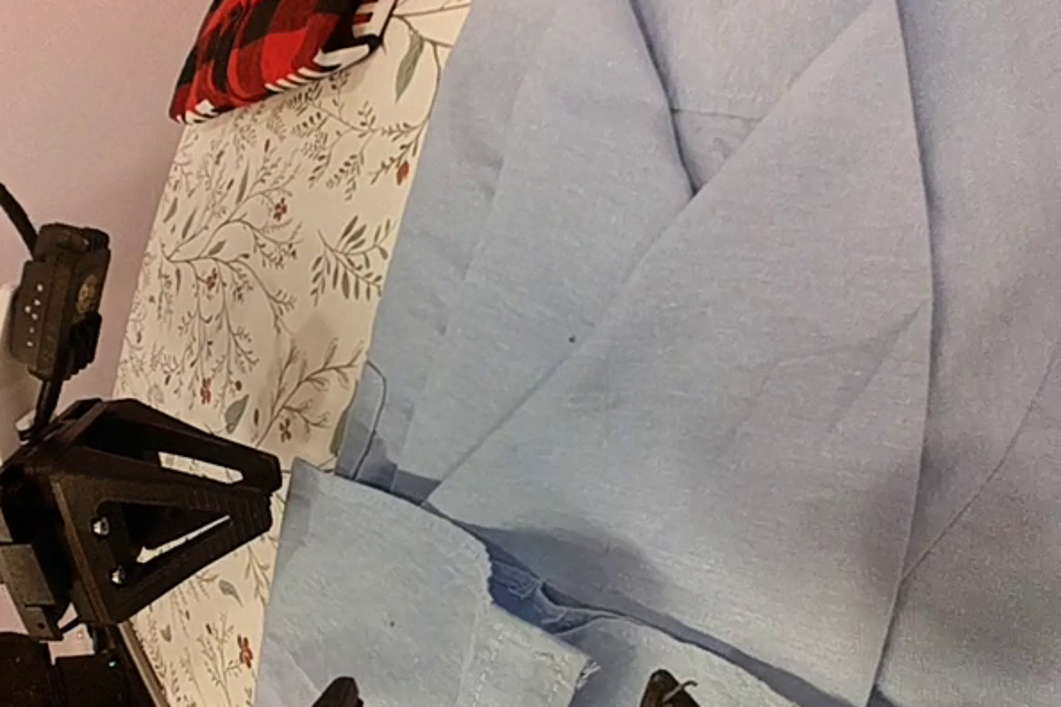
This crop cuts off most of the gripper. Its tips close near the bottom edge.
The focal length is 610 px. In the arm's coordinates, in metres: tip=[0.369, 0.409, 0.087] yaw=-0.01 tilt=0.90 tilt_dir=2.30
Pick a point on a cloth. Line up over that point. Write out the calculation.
Cloth: at (284, 27)
Where the gripper would land: (658, 633)
Error right in the picture ≈ -0.177 m
Error up in the picture ≈ 0.286 m
Picture right, in the arm's axes = (cos(yaw), sin(yaw)) = (cos(-0.01), sin(-0.01)) = (1.000, -0.010)
Picture up, in the arm's axes = (-sin(yaw), cos(yaw)) = (0.010, 1.000)
Move = error right * picture right + error up * picture up = -0.177 * (1.000, -0.010) + 0.286 * (0.010, 1.000) = (-0.174, 0.288) m
Goal = tip + move = (0.369, 0.409) + (-0.174, 0.288) = (0.195, 0.697) m
Distance to move = sqrt((-0.174)^2 + 0.288^2) = 0.336 m
Already lined up (within 0.02 m)? 0.336 >= 0.02, so no
